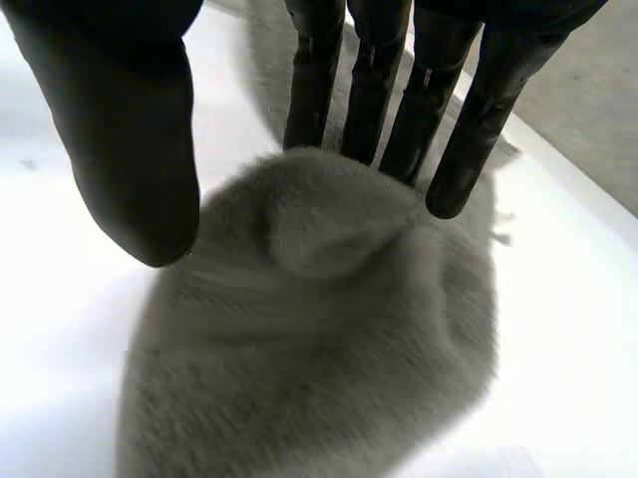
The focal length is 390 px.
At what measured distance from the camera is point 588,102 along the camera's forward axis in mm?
630

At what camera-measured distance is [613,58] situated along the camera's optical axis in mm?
603

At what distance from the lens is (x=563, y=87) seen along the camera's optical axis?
0.661 metres

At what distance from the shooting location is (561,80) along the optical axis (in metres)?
0.663

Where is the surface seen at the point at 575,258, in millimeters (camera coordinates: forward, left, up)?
(378, -252, -22)

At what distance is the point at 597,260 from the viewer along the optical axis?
0.398 m

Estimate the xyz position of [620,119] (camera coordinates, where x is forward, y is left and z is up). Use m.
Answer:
(0.594, -0.466, 0.177)

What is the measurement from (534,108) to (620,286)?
0.439 meters

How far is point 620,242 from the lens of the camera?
0.467m

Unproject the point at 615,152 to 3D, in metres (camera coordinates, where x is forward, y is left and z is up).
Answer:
(0.600, -0.463, 0.128)

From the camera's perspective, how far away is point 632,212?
58.1 centimetres

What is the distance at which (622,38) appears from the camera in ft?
1.946

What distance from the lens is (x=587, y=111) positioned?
63.1 cm
